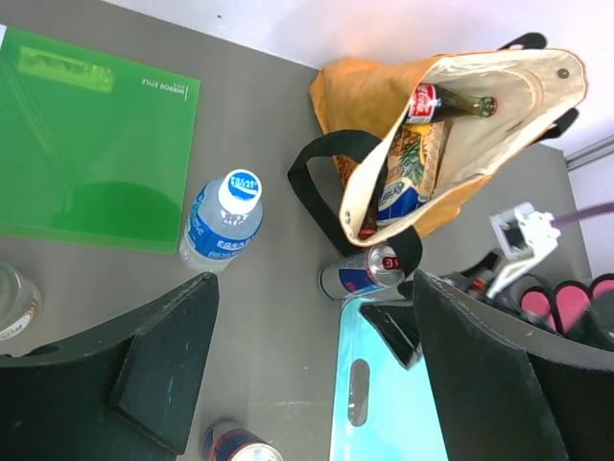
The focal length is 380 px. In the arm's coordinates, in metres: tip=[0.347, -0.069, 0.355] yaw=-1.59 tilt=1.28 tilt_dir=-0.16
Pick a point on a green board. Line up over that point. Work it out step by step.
Green board: pixel (86, 144)
Where the gripper would land: (197, 345)
Error right in the image ≈ -0.157 m
Error up in the image ≈ 0.223 m
Image right, in the arm's axes = (cos(yaw), sin(yaw)) = (cos(-1.59), sin(-1.59)) = (-0.019, -1.000)
Image up, in the arm's axes = (-sin(yaw), cos(yaw)) = (1.000, -0.019)
Move = error right · image right + error up · image up = -0.157 · (-0.019, -1.000) + 0.223 · (1.000, -0.019) = (0.226, 0.153) m
Target = tip + move = (0.347, -0.069) + (0.226, 0.153) = (0.573, 0.084) m
Distance to move = √(0.226² + 0.153²) = 0.273 m
Already lined up (within 0.02 m)? 0.273 ≥ 0.02, so no
